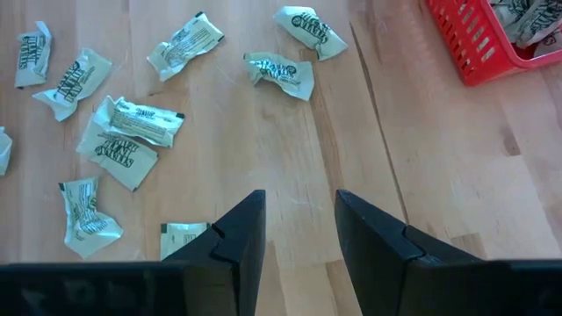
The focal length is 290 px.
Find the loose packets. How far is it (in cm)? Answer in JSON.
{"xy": [132, 132], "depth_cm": 20.2}
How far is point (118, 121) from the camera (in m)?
0.203
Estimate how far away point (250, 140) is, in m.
0.206
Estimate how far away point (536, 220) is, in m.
0.181
